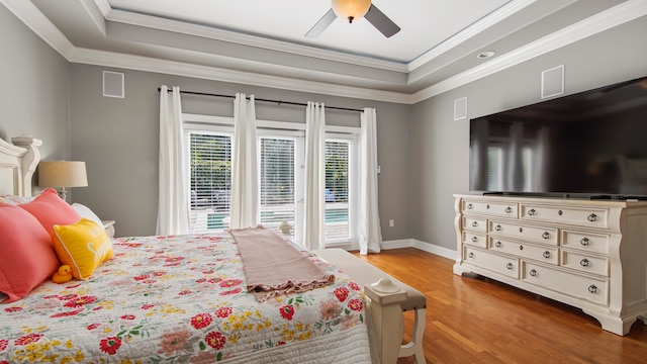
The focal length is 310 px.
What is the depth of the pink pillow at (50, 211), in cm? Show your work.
Endpoints: (19, 205), (81, 218)
Physical size ≈ 36.6 cm
Size in pixels = √((81 − 19)² + (218 − 205)²) = 63 px
Depth = focal length × physical size / size in pixels = 310 × 36.6 / 63 = 180.1 cm
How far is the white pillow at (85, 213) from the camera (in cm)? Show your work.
Endpoints: (70, 205), (104, 226)
Physical size ≈ 31.0 cm
Size in pixels = √((104 − 70)² + (226 − 205)²) = 40 px
Depth = focal length × physical size / size in pixels = 310 × 31.0 / 40 = 240.2 cm
